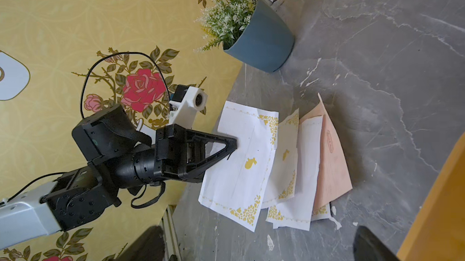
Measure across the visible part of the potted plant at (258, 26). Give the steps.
Actual size: about 19.7 cm
Edges: (206, 8), (293, 39)
Size in the image = sqrt((293 - 206)^2 + (39 - 8)^2) = 92 px
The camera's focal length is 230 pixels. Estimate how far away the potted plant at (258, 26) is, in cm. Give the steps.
Depth = focal length * actual size / size in the image = 230 * 19.7 / 92 = 49.2 cm
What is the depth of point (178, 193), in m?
0.759
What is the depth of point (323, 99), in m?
0.369
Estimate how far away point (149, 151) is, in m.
0.303
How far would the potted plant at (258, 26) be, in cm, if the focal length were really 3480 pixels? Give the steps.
Depth = focal length * actual size / size in the image = 3480 * 19.7 / 92 = 745.2 cm
